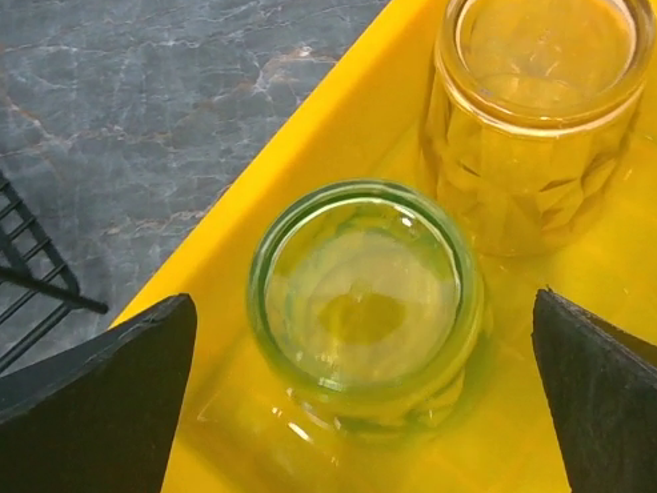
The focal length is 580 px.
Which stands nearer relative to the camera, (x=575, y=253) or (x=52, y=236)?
(x=575, y=253)

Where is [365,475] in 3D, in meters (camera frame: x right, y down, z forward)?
(0.014, 0.087, 0.218)

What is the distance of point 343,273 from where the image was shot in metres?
0.152

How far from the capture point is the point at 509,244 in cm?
22.0

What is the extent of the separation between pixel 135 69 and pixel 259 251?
191 mm

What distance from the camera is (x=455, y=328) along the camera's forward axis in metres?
0.143

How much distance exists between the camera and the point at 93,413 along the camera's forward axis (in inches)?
3.89

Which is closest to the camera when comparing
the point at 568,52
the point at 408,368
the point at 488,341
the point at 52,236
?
the point at 408,368

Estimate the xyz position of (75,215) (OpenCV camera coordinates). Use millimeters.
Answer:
(-120, -15, 282)

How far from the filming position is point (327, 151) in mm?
213

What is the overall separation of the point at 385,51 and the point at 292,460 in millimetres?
159

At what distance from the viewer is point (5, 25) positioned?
330 mm

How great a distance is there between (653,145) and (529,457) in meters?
0.137

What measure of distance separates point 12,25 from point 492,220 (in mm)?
289

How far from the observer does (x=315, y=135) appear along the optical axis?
202 millimetres

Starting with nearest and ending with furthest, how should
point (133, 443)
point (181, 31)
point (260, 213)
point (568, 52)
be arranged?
point (133, 443) < point (568, 52) < point (260, 213) < point (181, 31)

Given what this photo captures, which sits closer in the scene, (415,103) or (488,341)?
(488,341)

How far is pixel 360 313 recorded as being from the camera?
149 mm

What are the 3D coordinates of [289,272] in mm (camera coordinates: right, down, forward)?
(-10, 7, 155)

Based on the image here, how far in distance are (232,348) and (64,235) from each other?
107 mm

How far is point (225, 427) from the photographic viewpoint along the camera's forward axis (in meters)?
0.234

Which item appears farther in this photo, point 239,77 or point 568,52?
point 239,77

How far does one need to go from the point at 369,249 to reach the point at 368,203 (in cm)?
1.3
